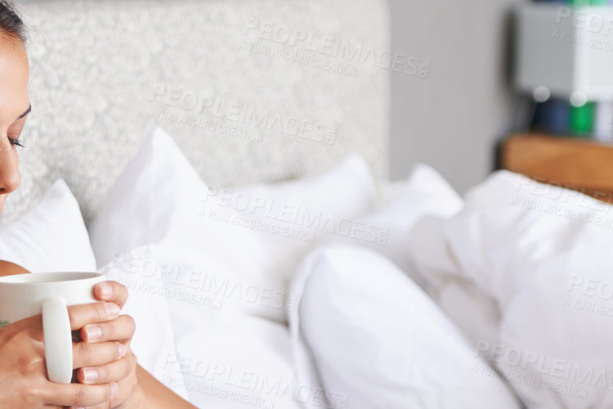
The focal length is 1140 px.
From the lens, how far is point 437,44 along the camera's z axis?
310 cm

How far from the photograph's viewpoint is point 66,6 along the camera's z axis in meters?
1.55

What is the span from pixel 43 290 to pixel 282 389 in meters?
0.69

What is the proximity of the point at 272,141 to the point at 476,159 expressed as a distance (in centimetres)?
148

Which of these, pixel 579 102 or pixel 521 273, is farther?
pixel 579 102

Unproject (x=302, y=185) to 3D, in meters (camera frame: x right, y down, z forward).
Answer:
(-0.01, -0.03, 1.96)

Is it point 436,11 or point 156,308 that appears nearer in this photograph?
point 156,308

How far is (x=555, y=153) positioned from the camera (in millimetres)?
3585

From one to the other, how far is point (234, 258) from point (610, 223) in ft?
1.94

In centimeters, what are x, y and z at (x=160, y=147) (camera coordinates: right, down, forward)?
(-21, -8, 161)

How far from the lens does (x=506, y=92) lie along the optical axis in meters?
3.71

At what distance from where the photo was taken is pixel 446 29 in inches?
124

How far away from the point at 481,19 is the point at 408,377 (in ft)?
6.70

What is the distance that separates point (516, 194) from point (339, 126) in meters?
0.59

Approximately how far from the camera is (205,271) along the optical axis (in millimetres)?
1574

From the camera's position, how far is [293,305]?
5.26 ft

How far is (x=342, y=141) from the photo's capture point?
2371 millimetres

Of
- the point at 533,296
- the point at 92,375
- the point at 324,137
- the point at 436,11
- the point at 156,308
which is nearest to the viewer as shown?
the point at 92,375

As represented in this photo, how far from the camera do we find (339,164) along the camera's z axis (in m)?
2.11

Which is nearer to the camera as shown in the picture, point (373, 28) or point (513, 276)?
point (513, 276)

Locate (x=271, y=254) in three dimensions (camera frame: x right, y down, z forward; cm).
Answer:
(-5, 8, 173)

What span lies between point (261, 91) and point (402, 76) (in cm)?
94

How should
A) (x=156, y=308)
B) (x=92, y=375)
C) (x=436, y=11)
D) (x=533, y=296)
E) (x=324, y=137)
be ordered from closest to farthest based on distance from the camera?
(x=92, y=375), (x=156, y=308), (x=533, y=296), (x=324, y=137), (x=436, y=11)
